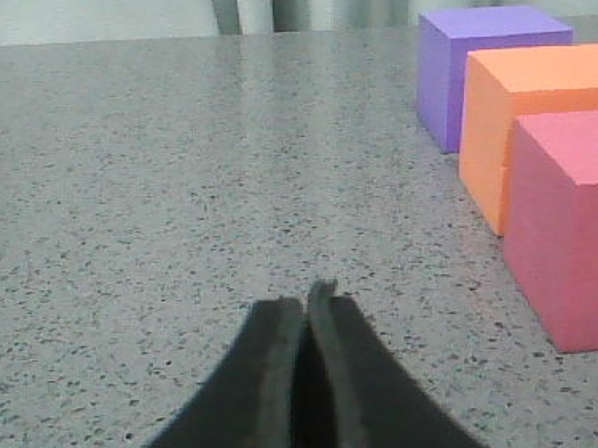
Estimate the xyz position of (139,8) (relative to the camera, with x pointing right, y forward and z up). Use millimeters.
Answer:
(-125, 604, 169)

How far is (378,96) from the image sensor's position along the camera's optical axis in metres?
0.47

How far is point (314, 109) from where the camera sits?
0.46 meters

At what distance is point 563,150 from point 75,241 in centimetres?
19.5

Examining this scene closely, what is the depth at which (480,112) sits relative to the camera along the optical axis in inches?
12.74

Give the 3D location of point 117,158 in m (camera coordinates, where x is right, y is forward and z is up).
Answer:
(-0.094, 0.403, 0.034)

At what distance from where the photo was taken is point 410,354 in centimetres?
24.9

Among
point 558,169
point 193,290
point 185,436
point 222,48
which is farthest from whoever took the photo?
point 222,48

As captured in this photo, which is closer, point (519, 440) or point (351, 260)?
point (519, 440)

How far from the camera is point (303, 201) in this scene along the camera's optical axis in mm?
349

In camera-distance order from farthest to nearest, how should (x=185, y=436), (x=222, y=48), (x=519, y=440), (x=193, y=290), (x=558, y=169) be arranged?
(x=222, y=48), (x=193, y=290), (x=558, y=169), (x=519, y=440), (x=185, y=436)

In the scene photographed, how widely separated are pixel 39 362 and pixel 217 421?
19.0 centimetres

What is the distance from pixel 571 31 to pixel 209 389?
33.2 centimetres

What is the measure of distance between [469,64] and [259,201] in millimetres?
110

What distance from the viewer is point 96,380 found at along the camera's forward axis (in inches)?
9.64

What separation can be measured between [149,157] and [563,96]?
0.21 metres

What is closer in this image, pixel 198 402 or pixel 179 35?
pixel 198 402

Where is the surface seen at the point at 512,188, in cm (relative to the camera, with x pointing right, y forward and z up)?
(7.7, 28.0, 1.3)

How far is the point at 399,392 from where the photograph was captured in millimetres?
88

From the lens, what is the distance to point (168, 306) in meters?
0.28

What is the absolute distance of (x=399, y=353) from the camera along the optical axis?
9.86 inches

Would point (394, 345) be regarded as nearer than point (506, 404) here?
No

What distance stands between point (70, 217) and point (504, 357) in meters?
0.20
